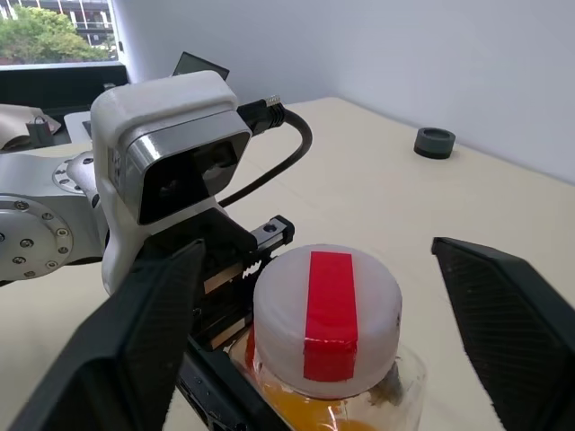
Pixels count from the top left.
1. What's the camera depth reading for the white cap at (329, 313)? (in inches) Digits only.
3.3
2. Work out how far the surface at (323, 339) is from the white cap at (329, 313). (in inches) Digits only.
0.3
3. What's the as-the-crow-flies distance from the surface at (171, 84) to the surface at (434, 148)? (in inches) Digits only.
21.3
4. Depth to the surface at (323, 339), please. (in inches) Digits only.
3.2
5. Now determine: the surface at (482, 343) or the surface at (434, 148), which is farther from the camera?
surface at (434, 148)
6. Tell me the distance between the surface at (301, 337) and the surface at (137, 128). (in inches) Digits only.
3.0
